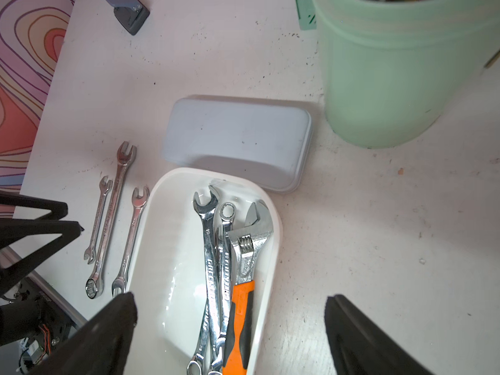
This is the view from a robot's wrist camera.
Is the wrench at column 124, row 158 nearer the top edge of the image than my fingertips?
yes

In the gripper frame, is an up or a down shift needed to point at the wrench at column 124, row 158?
down

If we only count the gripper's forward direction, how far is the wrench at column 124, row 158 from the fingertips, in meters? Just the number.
0.304

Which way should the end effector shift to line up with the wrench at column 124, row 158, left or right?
left

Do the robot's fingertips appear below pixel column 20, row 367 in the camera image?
no

